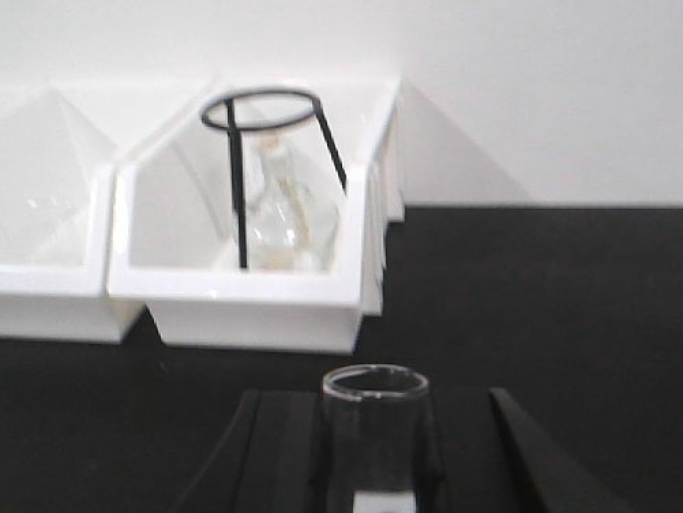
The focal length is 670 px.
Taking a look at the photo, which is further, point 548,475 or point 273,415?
point 273,415

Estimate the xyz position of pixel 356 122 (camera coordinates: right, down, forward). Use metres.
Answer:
(0.013, -0.112, 0.559)

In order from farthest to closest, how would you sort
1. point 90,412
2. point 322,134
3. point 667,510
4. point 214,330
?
point 322,134 > point 214,330 > point 90,412 > point 667,510

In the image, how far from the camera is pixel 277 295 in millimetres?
392

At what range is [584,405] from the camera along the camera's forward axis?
0.375 m

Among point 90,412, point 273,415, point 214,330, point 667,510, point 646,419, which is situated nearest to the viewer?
point 273,415

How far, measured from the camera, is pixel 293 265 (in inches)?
19.07

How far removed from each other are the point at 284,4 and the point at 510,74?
7.46 inches

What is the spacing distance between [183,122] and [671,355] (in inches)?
14.50

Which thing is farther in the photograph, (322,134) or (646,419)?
(322,134)

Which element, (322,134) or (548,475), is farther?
(322,134)

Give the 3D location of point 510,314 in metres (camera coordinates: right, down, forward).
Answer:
(0.115, 0.040, 0.454)

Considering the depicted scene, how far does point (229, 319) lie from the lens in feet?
1.412

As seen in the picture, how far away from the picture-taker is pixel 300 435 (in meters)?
0.103

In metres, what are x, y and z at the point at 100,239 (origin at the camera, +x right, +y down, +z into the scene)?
(-0.147, -0.010, 0.420)

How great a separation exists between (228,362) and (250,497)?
355 mm

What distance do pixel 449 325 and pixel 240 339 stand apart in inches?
5.42

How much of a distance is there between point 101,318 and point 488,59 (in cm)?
34.9

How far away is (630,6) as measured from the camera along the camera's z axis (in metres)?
0.498

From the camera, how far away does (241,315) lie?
426mm

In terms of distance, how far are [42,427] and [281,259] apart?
180mm

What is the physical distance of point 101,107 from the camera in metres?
0.605

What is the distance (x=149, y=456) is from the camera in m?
0.371
